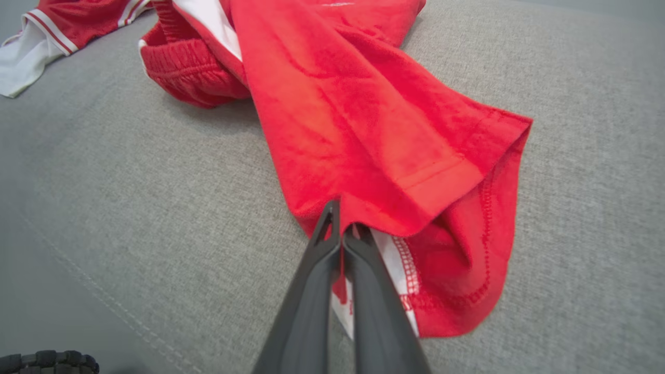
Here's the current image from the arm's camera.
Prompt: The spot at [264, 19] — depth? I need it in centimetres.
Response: 14.7 centimetres

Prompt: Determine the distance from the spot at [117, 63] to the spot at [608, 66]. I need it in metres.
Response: 0.425 metres

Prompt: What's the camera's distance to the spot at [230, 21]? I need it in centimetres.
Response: 15.1 centimetres

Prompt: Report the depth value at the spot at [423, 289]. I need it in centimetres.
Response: 10.0 centimetres

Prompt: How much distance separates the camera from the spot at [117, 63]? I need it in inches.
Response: 10.0 inches

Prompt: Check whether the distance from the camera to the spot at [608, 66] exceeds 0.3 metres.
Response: nope

